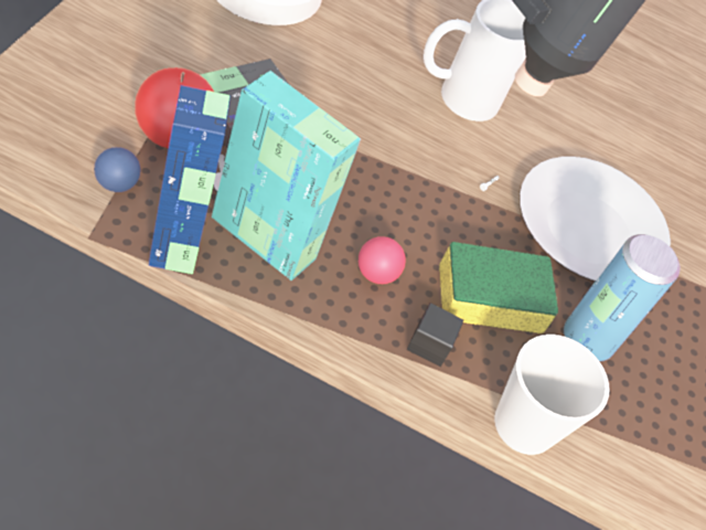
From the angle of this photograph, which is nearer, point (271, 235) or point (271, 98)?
point (271, 98)

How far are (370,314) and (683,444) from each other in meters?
0.308

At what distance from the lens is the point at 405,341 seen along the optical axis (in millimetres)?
931

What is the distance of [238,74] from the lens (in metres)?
1.038

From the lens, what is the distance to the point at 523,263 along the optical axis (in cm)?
97.3

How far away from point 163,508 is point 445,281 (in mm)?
813

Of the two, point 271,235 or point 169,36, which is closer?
point 271,235

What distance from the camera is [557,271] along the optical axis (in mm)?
1029

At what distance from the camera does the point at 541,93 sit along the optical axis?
2.776 ft

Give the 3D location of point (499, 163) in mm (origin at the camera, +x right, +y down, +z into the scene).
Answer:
(154, -106, 1099)

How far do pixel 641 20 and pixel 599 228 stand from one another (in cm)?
38.8

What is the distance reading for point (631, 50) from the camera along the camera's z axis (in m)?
1.281

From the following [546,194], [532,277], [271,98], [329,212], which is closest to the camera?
[271,98]

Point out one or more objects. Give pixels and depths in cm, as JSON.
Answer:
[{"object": "ball", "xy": [382, 260], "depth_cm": 93.1}, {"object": "cup", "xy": [555, 388], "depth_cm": 90.4}, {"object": "can", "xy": [622, 295], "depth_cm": 89.3}, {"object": "box", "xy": [189, 178], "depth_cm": 81.9}]

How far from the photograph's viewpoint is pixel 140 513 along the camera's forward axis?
62.39 inches

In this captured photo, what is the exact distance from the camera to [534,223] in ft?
3.403

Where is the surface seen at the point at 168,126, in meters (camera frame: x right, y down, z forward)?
(-0.165, -0.124, 0.949)

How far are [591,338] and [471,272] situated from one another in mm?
124
